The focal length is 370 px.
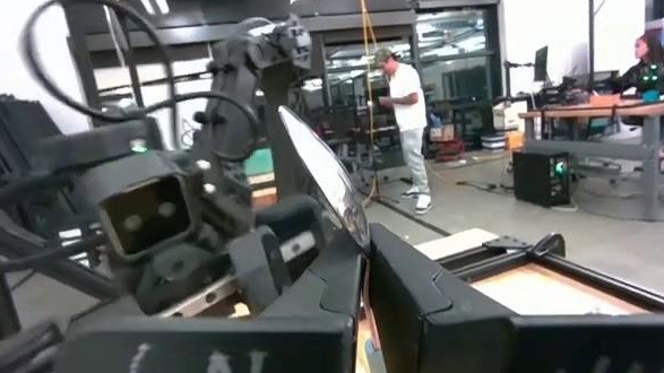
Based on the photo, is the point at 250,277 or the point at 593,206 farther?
the point at 593,206

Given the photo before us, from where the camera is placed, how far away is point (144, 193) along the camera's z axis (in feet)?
0.64

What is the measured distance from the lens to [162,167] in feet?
0.66

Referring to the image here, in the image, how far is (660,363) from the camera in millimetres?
36

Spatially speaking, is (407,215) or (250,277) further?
(407,215)

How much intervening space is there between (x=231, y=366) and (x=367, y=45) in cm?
503.5

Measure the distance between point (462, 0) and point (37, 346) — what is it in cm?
577.8

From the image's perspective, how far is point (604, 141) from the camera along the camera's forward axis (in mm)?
2960

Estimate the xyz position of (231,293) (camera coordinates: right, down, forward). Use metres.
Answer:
(-0.059, 0.063, 0.218)

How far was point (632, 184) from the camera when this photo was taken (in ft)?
10.67

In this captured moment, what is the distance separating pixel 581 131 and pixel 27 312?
471.8 cm

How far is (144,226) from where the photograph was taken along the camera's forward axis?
20.1cm

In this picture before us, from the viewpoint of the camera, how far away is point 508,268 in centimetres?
59.9

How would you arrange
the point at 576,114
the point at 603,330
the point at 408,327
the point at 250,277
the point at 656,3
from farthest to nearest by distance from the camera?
the point at 656,3, the point at 576,114, the point at 250,277, the point at 408,327, the point at 603,330

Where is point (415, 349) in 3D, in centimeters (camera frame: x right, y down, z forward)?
(1.5, 3.0, 6.7)

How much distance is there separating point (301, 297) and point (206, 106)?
1.106ft

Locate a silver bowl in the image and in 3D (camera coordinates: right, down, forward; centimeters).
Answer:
(321, 173), at (-0.3, -0.3, 9.1)

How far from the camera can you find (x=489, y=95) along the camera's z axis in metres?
5.25
